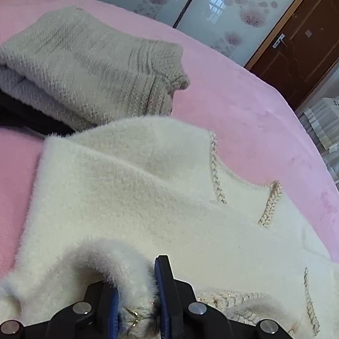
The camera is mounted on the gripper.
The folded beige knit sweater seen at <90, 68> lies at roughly 250 millimeters from the camera.
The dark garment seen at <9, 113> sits 215 millimeters from the camera.
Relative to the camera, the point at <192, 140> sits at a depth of 281 millimeters.
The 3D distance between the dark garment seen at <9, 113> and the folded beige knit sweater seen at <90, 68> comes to 107 millimeters.
